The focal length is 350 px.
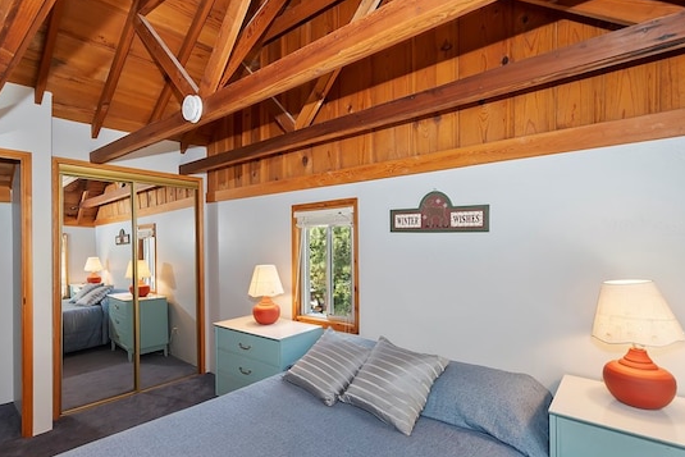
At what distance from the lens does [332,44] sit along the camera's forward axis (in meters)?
1.35

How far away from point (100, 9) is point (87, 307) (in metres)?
2.57

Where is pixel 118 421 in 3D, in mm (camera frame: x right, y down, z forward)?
(-1880, 1622, 2781)

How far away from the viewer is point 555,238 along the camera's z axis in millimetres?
1992

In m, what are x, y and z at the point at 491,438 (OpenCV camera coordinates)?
(0.69, 0.98, 1.65)

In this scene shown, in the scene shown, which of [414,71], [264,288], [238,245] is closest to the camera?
[414,71]

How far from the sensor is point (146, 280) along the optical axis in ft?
11.6

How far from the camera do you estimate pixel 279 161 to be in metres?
3.35

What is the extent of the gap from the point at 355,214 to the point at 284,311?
48.0 inches

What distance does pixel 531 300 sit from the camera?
6.70ft

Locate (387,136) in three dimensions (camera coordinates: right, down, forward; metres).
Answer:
(0.33, -0.68, 2.64)

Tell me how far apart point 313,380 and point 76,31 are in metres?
3.16

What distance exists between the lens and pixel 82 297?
10.3ft

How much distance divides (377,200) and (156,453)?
2.01m

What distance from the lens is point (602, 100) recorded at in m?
1.90

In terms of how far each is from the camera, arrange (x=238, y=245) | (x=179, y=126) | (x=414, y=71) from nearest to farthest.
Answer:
(x=179, y=126), (x=414, y=71), (x=238, y=245)

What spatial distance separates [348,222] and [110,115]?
8.34ft

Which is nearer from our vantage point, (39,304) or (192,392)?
(39,304)

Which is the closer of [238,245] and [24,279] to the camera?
[24,279]

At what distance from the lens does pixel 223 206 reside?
3870 millimetres

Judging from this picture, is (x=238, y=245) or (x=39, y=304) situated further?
(x=238, y=245)

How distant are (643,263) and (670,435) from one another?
0.76 meters

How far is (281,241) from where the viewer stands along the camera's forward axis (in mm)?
3315
